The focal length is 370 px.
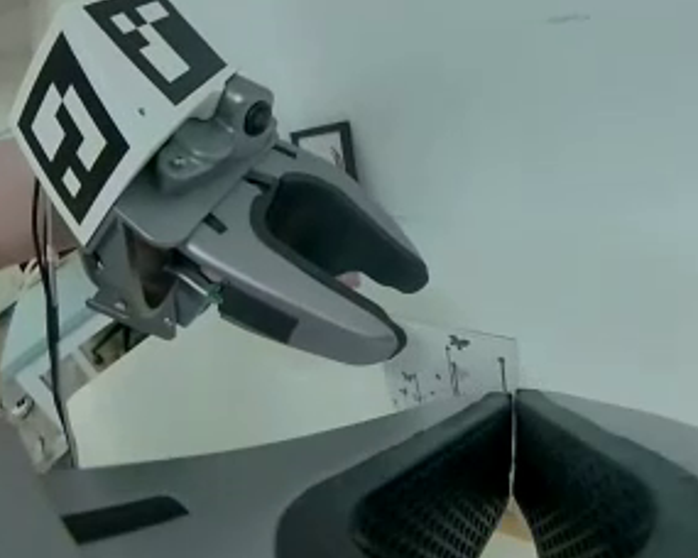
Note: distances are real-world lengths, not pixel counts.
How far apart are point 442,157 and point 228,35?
471 mm

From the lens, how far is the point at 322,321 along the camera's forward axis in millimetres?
160

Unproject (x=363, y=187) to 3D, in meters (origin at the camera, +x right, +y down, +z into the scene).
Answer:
(0.022, -0.170, 0.704)

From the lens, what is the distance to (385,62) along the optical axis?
50.8 centimetres

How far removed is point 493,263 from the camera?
0.464 meters

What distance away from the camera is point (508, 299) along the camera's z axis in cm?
39.0

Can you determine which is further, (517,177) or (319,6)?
(319,6)

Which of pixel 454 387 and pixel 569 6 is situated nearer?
pixel 454 387

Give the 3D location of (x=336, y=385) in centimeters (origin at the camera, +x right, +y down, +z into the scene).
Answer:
(-1.5, 10.8, 40.1)

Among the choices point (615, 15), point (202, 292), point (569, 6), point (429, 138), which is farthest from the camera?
point (429, 138)

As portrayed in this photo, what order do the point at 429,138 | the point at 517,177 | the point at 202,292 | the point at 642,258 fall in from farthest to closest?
the point at 429,138, the point at 517,177, the point at 642,258, the point at 202,292

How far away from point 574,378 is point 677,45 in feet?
1.146

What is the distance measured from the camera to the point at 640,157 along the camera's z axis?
1.013 feet

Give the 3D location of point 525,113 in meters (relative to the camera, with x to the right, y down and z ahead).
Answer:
(0.205, -0.205, 0.390)

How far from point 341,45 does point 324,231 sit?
0.487 metres

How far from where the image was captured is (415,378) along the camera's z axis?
21.7cm

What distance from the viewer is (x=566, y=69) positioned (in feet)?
1.047

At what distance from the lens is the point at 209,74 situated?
15.4 centimetres

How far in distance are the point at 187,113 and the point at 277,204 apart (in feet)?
0.224

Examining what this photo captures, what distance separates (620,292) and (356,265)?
0.920ft

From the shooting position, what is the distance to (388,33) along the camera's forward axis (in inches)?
18.70

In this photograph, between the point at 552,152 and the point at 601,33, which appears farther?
the point at 552,152

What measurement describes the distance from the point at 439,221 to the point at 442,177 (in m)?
0.086
